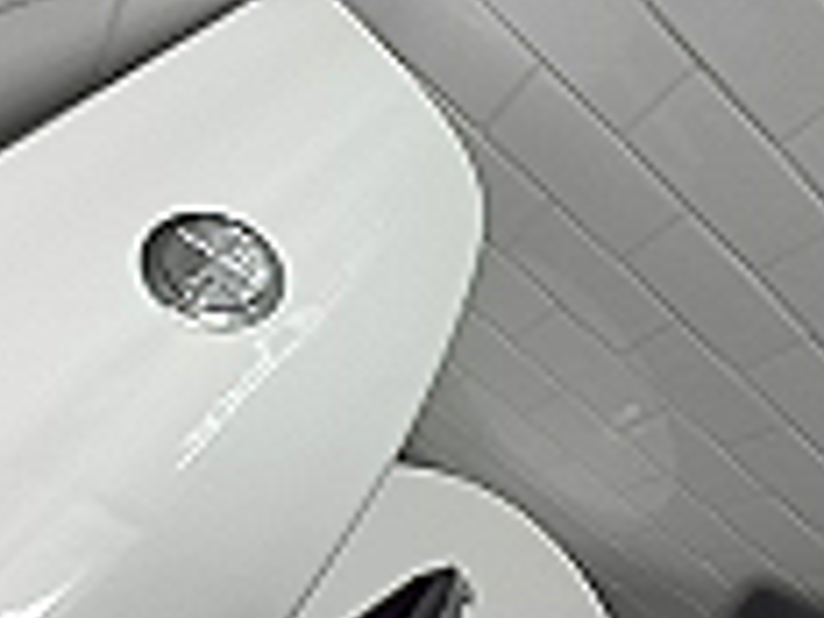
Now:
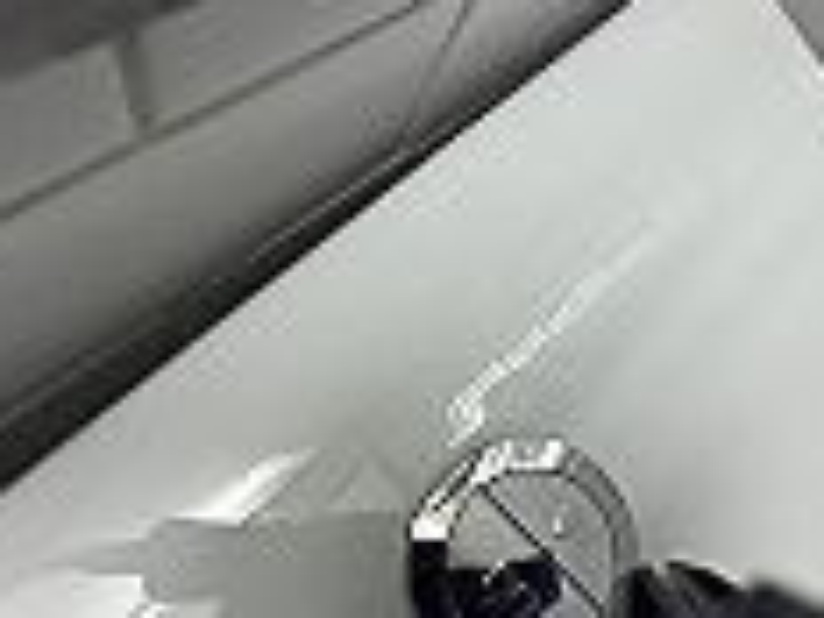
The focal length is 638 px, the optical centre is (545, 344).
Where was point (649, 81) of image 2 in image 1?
[266, 45]
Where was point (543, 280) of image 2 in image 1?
[208, 141]
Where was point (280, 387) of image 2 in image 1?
[47, 182]
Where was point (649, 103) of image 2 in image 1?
[267, 56]
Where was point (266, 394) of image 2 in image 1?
[39, 184]
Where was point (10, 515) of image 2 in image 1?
out of view
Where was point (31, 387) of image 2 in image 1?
out of view
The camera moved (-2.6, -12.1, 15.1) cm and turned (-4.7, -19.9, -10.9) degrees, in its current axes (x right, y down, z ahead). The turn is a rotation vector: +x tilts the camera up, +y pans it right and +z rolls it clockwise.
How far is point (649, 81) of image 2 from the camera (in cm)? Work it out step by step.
In image 1: (266, 45)
Lens distortion: small
With the camera's turn undone = (266, 45) rotated by (4.7, 19.9, 10.9) degrees = (559, -24)
Shift in y = -24 - 81 = -105 px
Pixels from centre = -24 - 344 = -368 px
Depth = (focal length · move down - pixels from centre · move ahead) / shift = (638 · (-12.1) - (-368) · 15.1) / (-105) = (-7719.8 - (-5556.8)) / (-105) = -2163 / (-105) = 20.6 cm
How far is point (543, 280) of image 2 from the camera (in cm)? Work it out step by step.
In image 1: (208, 141)
Lens distortion: small
With the camera's turn undone = (208, 141) rotated by (4.7, 19.9, 10.9) degrees = (493, 69)
Shift in y = 69 - 280 = -211 px
Pixels from centre = 69 - 344 = -275 px
Depth = (focal length · move down - pixels from centre · move ahead) / shift = (638 · (-12.1) - (-275) · 15.1) / (-211) = (-7719.8 - (-4152.5)) / (-211) = -3567.3 / (-211) = 16.9 cm
